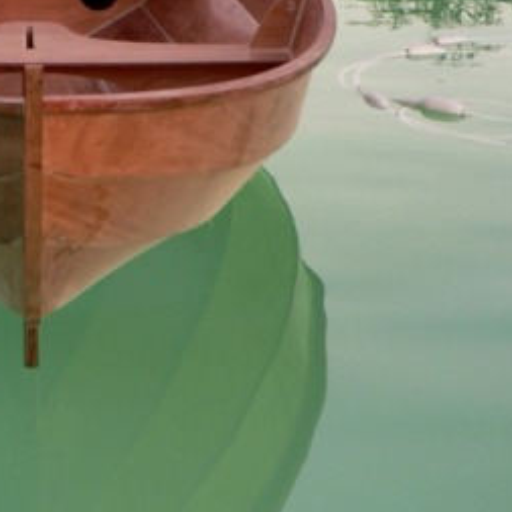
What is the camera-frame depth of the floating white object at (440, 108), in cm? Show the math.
Edge pixels: (406, 105), (467, 113)
True span parallel to the image plane ≈ 19.6 cm
Span in the image = √((467 - 406)² + (113 - 105)²) = 62 px
Focal length ≈ 1940 px
Distance from the camera = focal length · true span / span in the image = 1940 · 19.6 / 62 = 613.3 cm
